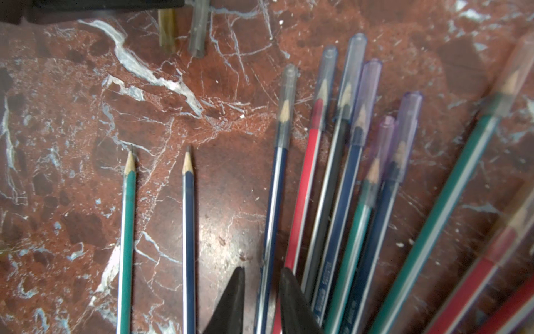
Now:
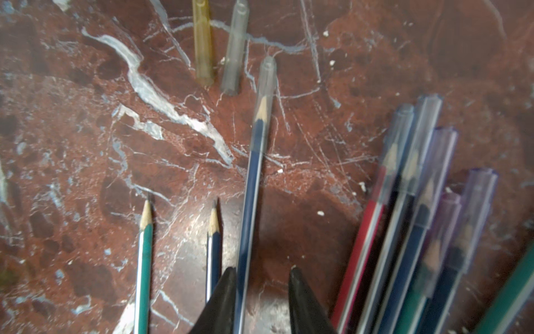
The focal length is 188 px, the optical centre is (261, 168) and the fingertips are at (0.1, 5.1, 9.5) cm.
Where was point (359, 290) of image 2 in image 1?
[312, 212]
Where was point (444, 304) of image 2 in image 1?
[386, 212]
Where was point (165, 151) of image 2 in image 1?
[145, 110]
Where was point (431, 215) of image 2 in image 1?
[364, 134]
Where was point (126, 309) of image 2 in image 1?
[114, 252]
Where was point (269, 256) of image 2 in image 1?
[236, 192]
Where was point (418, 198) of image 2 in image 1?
[354, 123]
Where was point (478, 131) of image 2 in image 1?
[407, 65]
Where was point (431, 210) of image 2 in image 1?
[364, 130]
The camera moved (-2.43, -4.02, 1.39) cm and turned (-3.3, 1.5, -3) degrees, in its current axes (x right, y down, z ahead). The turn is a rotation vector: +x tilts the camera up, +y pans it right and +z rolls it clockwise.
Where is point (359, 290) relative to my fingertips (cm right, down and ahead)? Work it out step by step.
In image 1: (312, 212)
Lens distortion: small
Without the rotation = (312, 212) rotated by (3.3, -1.5, 3) degrees = (304, 203)
Parallax in y = 203 - 290 = -87 px
Pixels from centre = 203 - 168 = 35 px
Depth = (focal length × move down - pixels from centre × move ahead) / parallax = (188 × (-4.02) - 35 × 1.39) / (-87) = (-755.76 - 48.65) / (-87) = -804.41 / (-87) = 9.2 cm
Right of the camera ≈ 4.8 cm
Down from the camera ≈ 5.6 cm
From the fingertips = (right, down, depth) - fingertips = (4.8, 5.6, 9.2) - (0.1, 5.1, 9.5) = (4.7, 0.5, -0.3) cm
Between the fingers? maybe
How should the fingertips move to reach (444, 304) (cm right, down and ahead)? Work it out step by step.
In image 1: (386, 212)
Lens distortion: small
Without the rotation = (386, 212) rotated by (3.3, -1.5, 3) degrees = (375, 206)
Parallax in y = 206 - 304 = -98 px
Pixels from centre = 206 - 168 = 38 px
Depth = (focal length × move down - pixels from centre × move ahead) / parallax = (188 × (-4.02) - 38 × 1.39) / (-98) = (-755.76 - 52.82) / (-98) = -808.58 / (-98) = 8.3 cm
Right of the camera ≈ 8.1 cm
Down from the camera ≈ 5.6 cm
From the fingertips = (right, down, depth) - fingertips = (8.1, 5.6, 8.3) - (0.1, 5.1, 9.5) = (8.0, 0.5, -1.2) cm
Between the fingers? no
